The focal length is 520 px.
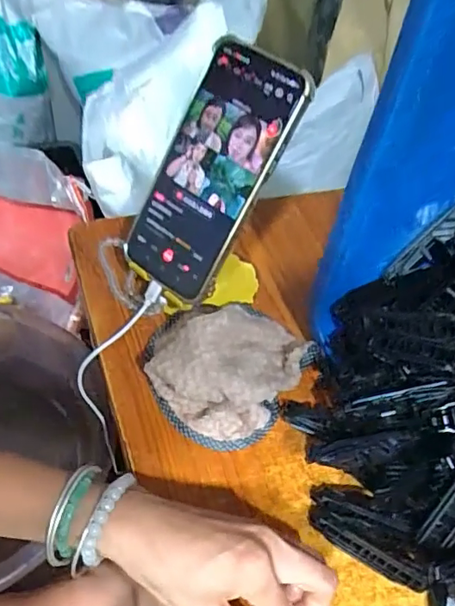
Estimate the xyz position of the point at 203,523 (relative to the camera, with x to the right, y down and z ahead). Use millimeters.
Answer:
(-13, 122, 267)

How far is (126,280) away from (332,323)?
0.571 ft

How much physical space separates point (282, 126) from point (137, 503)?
260mm

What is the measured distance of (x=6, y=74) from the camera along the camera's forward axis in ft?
3.304

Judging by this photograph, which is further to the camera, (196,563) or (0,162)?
(0,162)

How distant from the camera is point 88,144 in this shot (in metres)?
0.718

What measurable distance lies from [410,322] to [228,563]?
220 mm

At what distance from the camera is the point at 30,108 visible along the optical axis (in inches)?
41.12

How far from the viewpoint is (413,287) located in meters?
0.412

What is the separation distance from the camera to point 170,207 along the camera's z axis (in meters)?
0.410

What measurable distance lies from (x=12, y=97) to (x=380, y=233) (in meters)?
0.882

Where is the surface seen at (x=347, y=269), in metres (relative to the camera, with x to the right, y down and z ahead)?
(0.087, -0.020, 0.390)

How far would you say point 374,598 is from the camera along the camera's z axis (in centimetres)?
30.1

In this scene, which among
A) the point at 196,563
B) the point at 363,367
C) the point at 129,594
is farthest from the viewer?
the point at 129,594

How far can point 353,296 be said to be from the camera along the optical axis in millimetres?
410

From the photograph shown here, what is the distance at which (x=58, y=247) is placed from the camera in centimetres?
85.8

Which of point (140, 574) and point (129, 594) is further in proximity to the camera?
point (129, 594)

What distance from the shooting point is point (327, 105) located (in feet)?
2.483

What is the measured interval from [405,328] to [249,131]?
0.576 ft

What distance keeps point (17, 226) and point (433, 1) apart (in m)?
0.764

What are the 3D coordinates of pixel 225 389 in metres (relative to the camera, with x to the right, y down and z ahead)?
(-0.001, 0.061, 0.343)

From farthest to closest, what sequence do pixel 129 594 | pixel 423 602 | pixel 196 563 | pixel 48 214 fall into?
1. pixel 48 214
2. pixel 129 594
3. pixel 423 602
4. pixel 196 563

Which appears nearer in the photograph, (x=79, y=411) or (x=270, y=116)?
(x=270, y=116)
